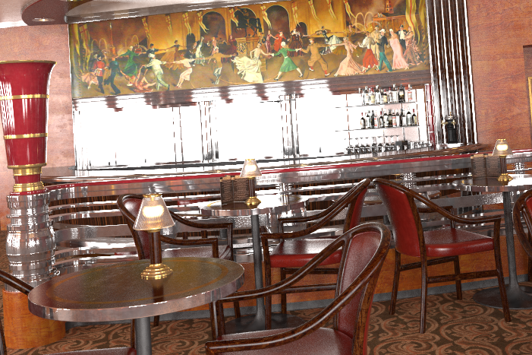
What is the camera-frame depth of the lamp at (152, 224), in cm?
213.6
